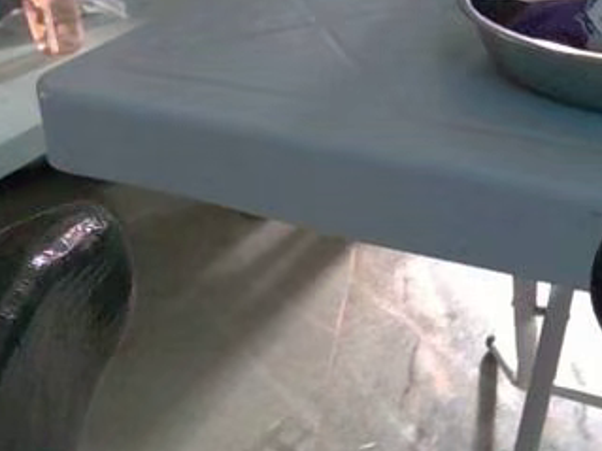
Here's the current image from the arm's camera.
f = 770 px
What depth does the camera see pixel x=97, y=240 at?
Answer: 9.0 centimetres.
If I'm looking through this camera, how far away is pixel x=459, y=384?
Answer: 116.9 centimetres.
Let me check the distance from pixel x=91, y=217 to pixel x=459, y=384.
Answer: 113.7 centimetres.
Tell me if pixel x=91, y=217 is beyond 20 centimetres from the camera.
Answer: No.
